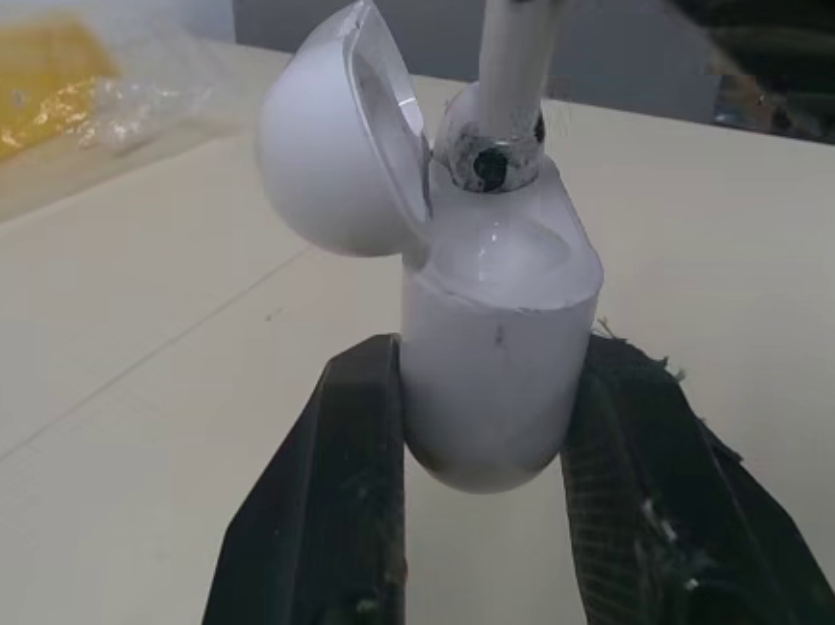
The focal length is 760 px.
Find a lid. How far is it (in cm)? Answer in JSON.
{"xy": [343, 154], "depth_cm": 6.5}
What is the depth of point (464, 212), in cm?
7.3
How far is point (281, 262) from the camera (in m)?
0.37
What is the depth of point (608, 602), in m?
0.07
